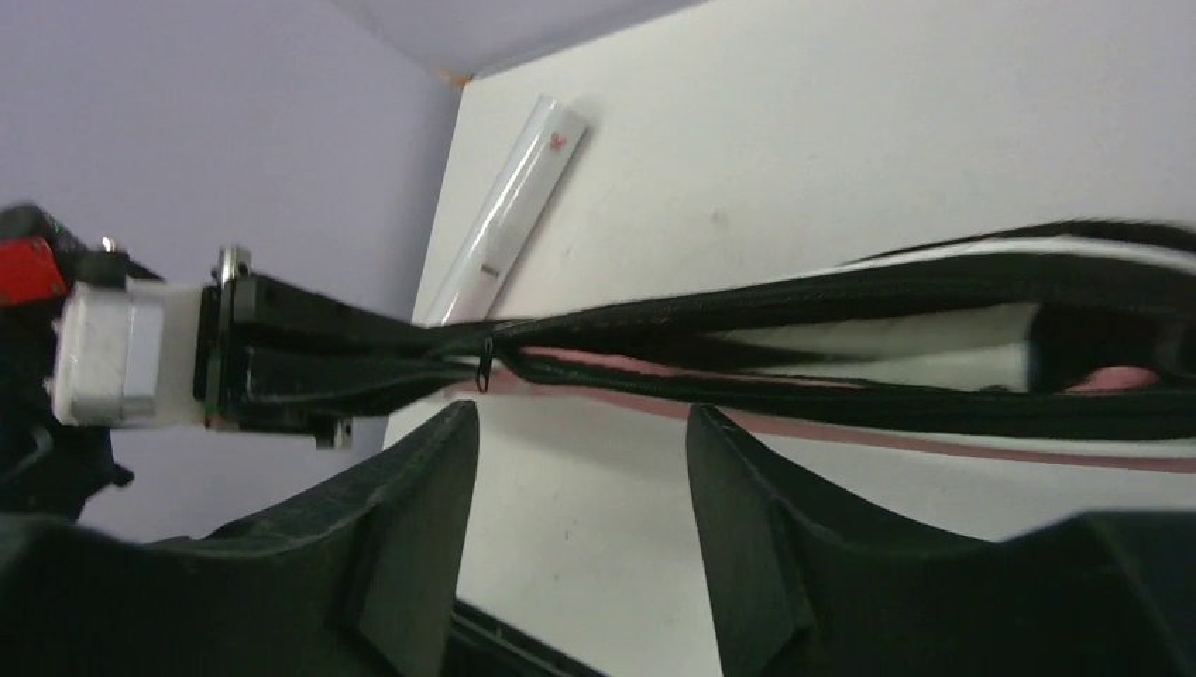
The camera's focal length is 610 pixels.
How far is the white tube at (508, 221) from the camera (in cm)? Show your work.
Actual span ≈ 6.3 cm
Endpoints: (482, 208), (530, 233)
Span in pixels = √((530 - 482)² + (233 - 208)²) = 54 px
Distance from the camera = focal length × actual span / span in pixels = 610 × 6.3 / 54 = 71.2 cm
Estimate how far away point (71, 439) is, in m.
0.281
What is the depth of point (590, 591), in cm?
59.1
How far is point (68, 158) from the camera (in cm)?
61.6
